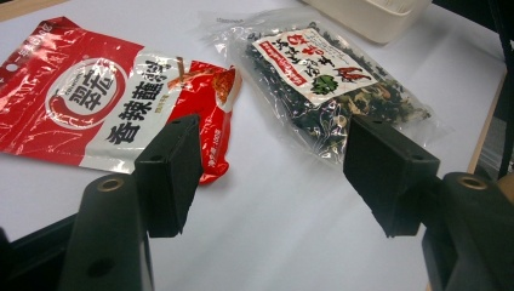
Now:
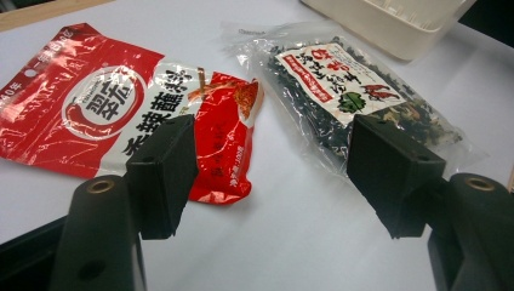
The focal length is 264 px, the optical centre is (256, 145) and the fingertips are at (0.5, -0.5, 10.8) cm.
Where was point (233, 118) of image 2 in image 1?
[211, 103]
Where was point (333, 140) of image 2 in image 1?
[307, 120]
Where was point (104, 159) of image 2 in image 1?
[89, 147]
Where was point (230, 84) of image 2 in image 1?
[208, 71]
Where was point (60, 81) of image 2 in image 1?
[41, 75]
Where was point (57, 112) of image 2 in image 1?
[41, 104]
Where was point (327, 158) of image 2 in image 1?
[302, 138]
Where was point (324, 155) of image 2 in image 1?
[298, 136]
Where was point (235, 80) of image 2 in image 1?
[213, 68]
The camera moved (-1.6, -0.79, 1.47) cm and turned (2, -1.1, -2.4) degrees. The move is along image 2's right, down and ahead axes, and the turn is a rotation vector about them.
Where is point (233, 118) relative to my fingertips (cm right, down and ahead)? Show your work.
Same point in image 1: (211, 103)
Lens distortion: small
Corrected for the turn = (211, 103) rotated by (-2, 1.1, 2.4) degrees = (218, 111)
Disparity in x = 218 − 233 = -15 px
Pixels from centre = 218 − 256 = -38 px
Depth = (focal length × move right − pixels from centre × move ahead) / disparity = (264 × (-1.6) − (-38) × 1.47) / (-15) = (-422.4 − (-55.86)) / (-15) = -366.54 / (-15) = 24.4 cm
Right of the camera = (x − centre x) × depth / focal length = (233 − 256) × 24.4 / 264 = -2.1 cm
Down from the camera = (y − centre y) × depth / focal length = (118 − 145) × 24.4 / 264 = -2.5 cm
From the fingertips = (right, down, depth) − fingertips = (-2.1, -2.5, 24.4) − (0.5, -0.5, 10.8) = (-2.6, -2.0, 13.6) cm
Is that point where the fingertips would close? no
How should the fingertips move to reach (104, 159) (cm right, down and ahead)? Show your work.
Same point in image 1: (89, 147)
Lens distortion: small
Corrected for the turn = (89, 147) rotated by (-2, 1.1, 2.4) degrees = (96, 149)
Disparity in y = 149 − 159 = -10 px
Pixels from centre = 149 − 145 = 4 px
Depth = (focal length × move down − pixels from centre × move ahead) / disparity = (264 × (-0.79) − 4 × 1.47) / (-10) = (-208.56 − 5.88) / (-10) = -214.44 / (-10) = 21.4 cm
Right of the camera = (x − centre x) × depth / focal length = (104 − 256) × 21.4 / 264 = -12.3 cm
Down from the camera = (y − centre y) × depth / focal length = (159 − 145) × 21.4 / 264 = 1.1 cm
From the fingertips = (right, down, depth) − fingertips = (-12.3, 1.1, 21.4) − (0.5, -0.5, 10.8) = (-12.8, 1.6, 10.6) cm
Is that point where the fingertips would close? no
